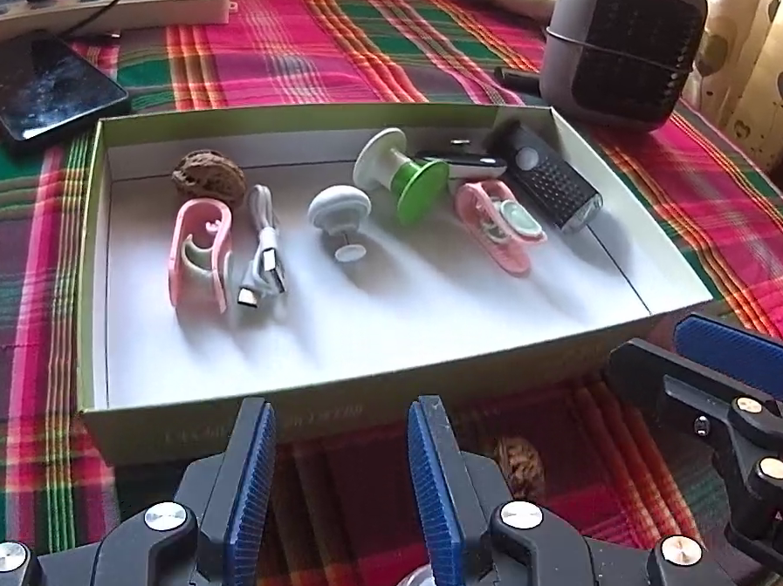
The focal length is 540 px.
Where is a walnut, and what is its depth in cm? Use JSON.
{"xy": [207, 173], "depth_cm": 21.3}
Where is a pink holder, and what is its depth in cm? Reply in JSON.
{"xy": [488, 208], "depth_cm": 23.3}
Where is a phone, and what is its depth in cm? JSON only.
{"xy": [37, 86], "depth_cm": 27.9}
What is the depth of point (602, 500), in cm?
16.4
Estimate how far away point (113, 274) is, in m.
0.201
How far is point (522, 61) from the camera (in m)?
0.424
